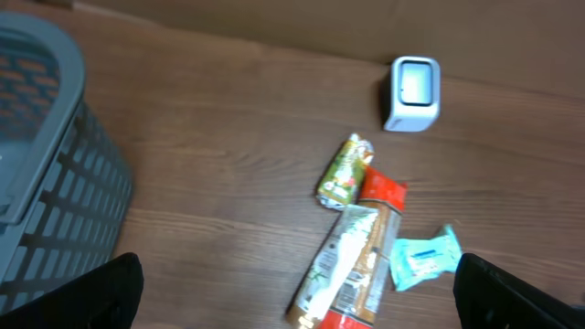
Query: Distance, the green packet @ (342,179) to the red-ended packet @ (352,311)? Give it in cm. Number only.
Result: 20.0
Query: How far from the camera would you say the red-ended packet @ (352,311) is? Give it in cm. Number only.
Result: 42.9
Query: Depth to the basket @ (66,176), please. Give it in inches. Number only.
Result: 10.7
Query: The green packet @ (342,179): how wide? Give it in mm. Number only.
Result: 62
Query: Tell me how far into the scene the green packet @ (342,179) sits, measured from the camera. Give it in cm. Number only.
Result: 49.8
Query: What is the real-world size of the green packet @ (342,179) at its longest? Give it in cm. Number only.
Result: 13.9
